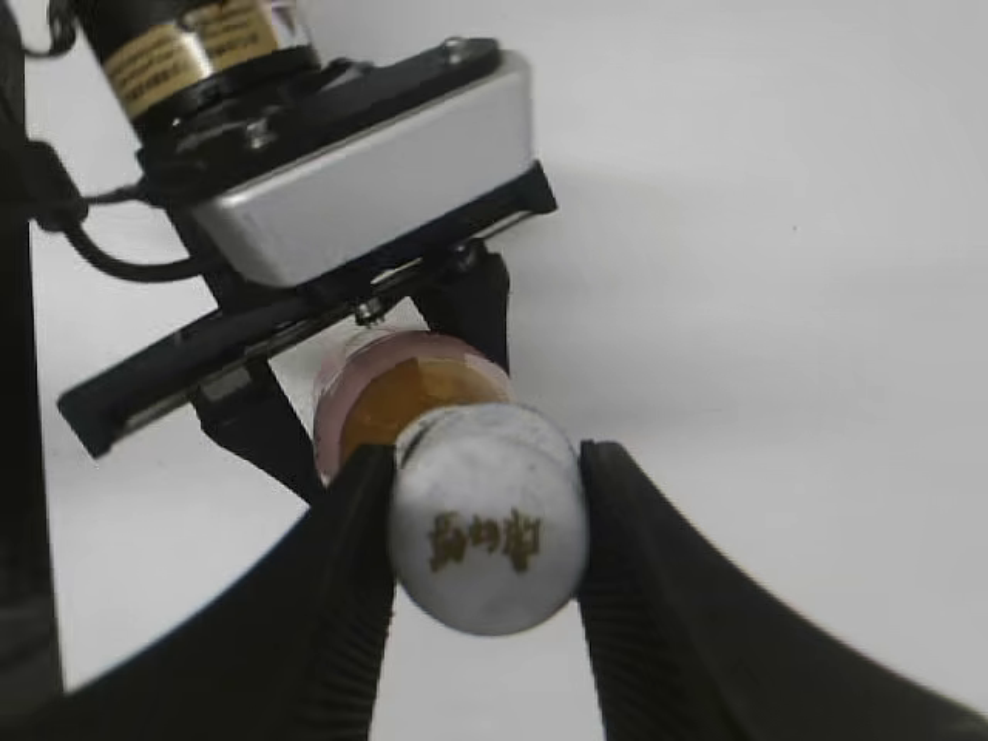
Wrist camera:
Between the bottle and the white cap, the one that comes first in depth is the white cap.
The direct distance between the bottle at x=405, y=391 and the white cap at x=490, y=537 works out to 95 mm.
The true width of the white cap is 26 mm.
